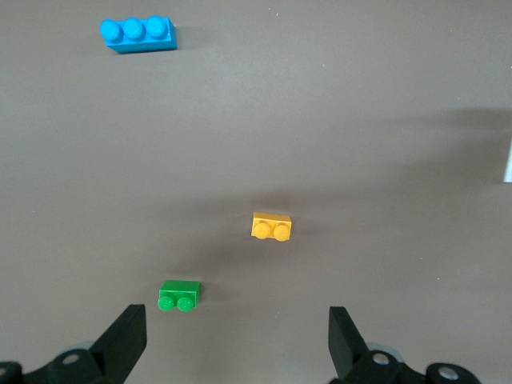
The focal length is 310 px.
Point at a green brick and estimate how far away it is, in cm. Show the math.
Position in the image: (178, 294)
Edges: (159, 295), (199, 296)
Size in the image = sqrt((199 - 159)**2 + (296 - 295)**2) = 40 px
Physical size ~ 6.6 cm
Distance = focal length * physical size / size in the image = 310 * 6.6 / 40 = 51.1 cm
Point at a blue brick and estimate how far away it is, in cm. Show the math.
Position in the image: (154, 34)
Edges: (103, 37), (175, 32)
Size in the image = sqrt((175 - 103)**2 + (37 - 32)**2) = 72 px
Physical size ~ 9.8 cm
Distance = focal length * physical size / size in the image = 310 * 9.8 / 72 = 42.2 cm
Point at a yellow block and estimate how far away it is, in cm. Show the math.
Position in the image: (269, 226)
Edges: (253, 224), (290, 229)
Size in the image = sqrt((290 - 253)**2 + (229 - 224)**2) = 37 px
Physical size ~ 5.9 cm
Distance = focal length * physical size / size in the image = 310 * 5.9 / 37 = 49.4 cm
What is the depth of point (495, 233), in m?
0.551
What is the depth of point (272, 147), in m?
0.510
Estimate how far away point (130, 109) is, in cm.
49.2
